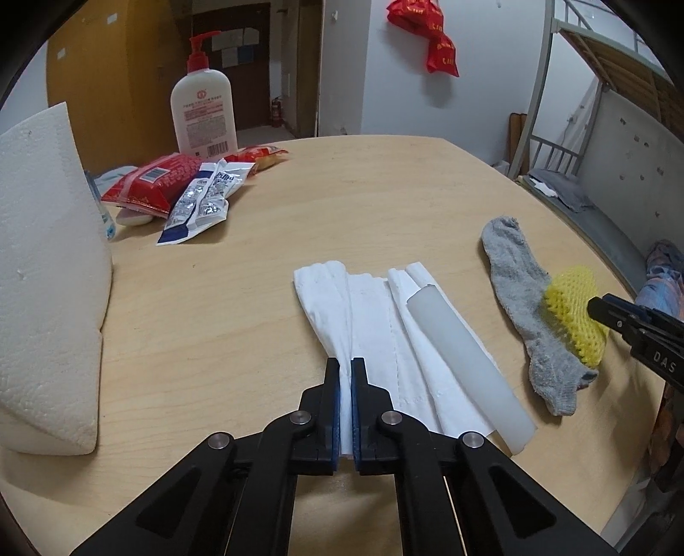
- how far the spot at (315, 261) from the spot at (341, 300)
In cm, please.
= 4.9
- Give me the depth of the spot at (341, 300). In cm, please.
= 15.1
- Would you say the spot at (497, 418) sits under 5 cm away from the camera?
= no
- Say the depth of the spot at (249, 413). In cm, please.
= 11.5
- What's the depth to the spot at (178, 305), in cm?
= 15.4
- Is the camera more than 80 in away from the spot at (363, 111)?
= no
